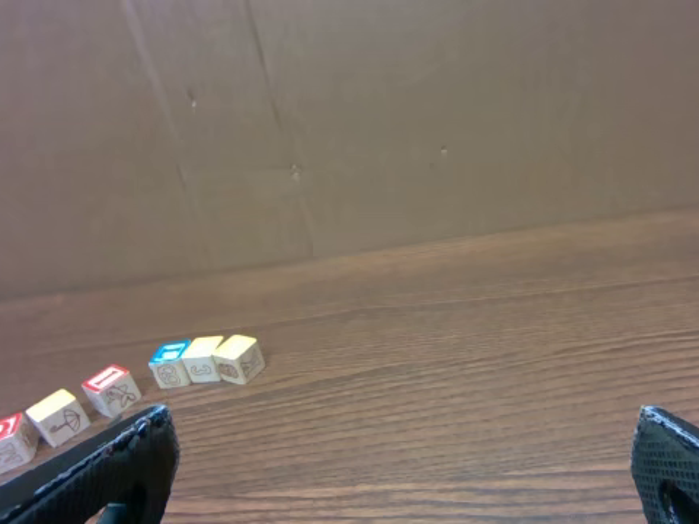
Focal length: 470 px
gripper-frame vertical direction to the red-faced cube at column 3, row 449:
down
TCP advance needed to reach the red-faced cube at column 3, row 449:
198 mm
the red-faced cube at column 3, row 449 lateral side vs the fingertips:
left
